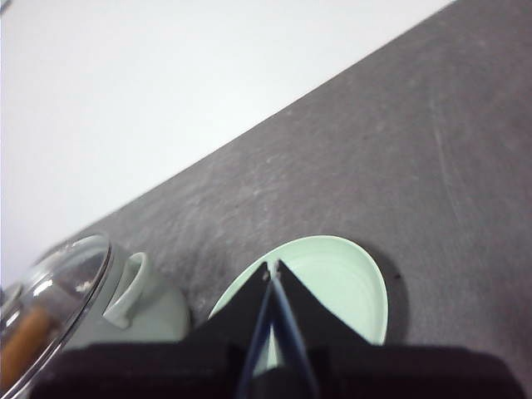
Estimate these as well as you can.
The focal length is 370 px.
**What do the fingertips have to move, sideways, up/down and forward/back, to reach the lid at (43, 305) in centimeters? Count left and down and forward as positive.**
+26.7, +20.3, +25.0

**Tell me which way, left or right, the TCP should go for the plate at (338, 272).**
right

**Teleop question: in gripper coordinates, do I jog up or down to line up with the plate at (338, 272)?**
down

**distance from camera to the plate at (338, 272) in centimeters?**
35.8

